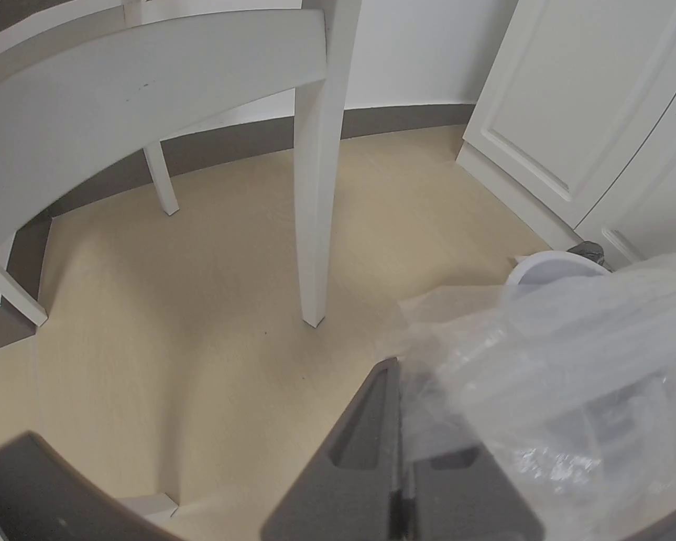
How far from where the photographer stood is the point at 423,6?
45.8cm

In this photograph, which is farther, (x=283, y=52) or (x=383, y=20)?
(x=383, y=20)

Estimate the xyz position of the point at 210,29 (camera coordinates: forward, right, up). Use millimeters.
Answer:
(71, -51, 81)

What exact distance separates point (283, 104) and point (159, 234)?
393 millimetres

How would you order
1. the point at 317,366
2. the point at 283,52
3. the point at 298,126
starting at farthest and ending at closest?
the point at 317,366 → the point at 298,126 → the point at 283,52

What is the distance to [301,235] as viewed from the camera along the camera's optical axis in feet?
0.865

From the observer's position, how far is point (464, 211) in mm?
604

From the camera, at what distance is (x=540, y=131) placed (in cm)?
44.7

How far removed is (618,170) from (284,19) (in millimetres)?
628

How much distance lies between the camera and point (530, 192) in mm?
535

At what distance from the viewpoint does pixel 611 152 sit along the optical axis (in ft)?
1.065

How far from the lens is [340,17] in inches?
4.18

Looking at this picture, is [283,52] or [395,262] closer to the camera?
[283,52]

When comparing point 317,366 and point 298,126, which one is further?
point 317,366

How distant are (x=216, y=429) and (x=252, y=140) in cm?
58.7

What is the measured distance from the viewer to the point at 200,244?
488 mm

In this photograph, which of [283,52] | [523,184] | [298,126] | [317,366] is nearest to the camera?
[283,52]

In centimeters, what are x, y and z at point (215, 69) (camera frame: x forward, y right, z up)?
(8.1, -4.9, 7.0)

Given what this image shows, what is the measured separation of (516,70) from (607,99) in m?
0.227

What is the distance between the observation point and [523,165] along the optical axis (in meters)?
0.520

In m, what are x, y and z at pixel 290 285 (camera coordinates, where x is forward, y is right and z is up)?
(0.460, -0.080, -0.025)

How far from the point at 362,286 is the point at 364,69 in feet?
1.789

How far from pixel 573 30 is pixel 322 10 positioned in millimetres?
594
